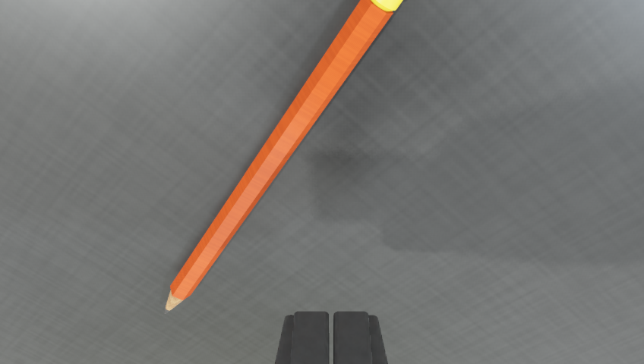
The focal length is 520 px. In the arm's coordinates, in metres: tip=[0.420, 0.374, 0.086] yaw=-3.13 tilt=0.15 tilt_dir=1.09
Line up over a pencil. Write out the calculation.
Pencil: at (284, 140)
Where the gripper would land: (341, 224)
Gap right in the image ≈ -0.013 m
Gap up in the image ≈ 0.032 m
Image right, in the arm's axes = (cos(yaw), sin(yaw)) = (cos(-3.13), sin(-3.13)) = (-1.000, -0.012)
Image up, in the arm's axes = (-sin(yaw), cos(yaw)) = (0.012, -1.000)
Move = gap right × image right + gap up × image up = -0.013 × (-1.000, -0.012) + 0.032 × (0.012, -1.000) = (0.013, -0.032) m
New position = tip + move = (0.420, 0.374) + (0.013, -0.032) = (0.433, 0.342) m
Distance to move = √(0.013² + (-0.032)²) = 0.035 m
Already lined up (within 0.02 m)? 0.035 ≥ 0.02, so no
